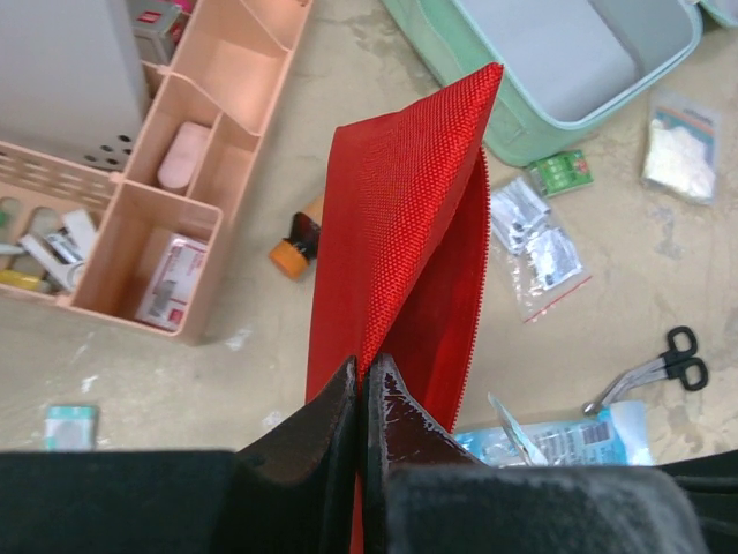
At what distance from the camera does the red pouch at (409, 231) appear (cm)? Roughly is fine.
13 cm
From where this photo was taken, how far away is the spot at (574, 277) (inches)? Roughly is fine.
18 in
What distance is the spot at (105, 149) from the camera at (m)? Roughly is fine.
0.37 m
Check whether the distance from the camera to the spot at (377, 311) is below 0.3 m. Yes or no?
yes
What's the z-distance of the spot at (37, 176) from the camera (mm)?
345 mm
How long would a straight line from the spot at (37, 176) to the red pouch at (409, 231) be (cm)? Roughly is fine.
32 cm
